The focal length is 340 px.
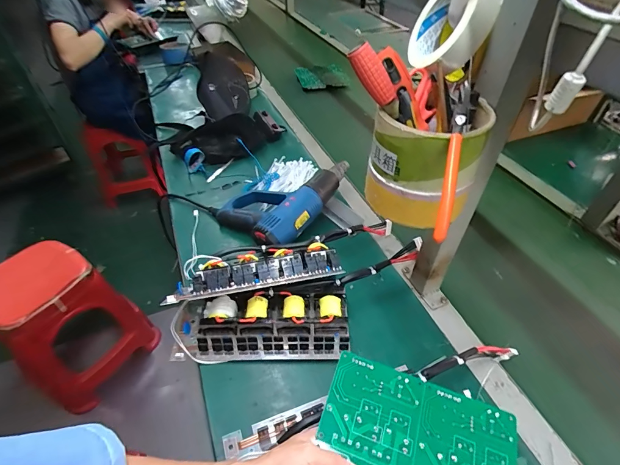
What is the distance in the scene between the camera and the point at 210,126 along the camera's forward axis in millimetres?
1023

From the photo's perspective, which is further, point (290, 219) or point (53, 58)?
point (53, 58)

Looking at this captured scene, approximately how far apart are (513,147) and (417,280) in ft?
2.141

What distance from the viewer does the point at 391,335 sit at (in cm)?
64.7

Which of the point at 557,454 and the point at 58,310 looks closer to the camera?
the point at 557,454

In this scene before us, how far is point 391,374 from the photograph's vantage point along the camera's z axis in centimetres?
37.1

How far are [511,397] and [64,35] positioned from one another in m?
1.665

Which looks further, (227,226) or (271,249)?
(227,226)

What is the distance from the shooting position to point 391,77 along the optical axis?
366 mm

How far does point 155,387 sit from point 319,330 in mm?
982

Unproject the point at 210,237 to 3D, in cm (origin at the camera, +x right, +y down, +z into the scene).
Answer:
(-21.9, 1.0, 76.0)

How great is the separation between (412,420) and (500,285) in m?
0.437

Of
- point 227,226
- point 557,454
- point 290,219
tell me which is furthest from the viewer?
point 227,226

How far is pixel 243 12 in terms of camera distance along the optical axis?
1495 mm

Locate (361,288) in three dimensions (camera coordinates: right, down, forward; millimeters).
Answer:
(99, 107, 659)

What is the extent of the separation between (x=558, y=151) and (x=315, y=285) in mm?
859

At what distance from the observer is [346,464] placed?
1.030 feet

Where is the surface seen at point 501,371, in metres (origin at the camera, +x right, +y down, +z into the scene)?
(0.296, 0.216, 0.533)

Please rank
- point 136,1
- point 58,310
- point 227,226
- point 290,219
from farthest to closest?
1. point 136,1
2. point 58,310
3. point 227,226
4. point 290,219

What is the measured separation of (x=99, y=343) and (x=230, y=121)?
103.2 cm

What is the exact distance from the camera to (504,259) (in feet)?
2.264

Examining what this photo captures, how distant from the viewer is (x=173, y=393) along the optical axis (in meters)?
1.205

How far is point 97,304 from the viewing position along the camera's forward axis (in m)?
1.054
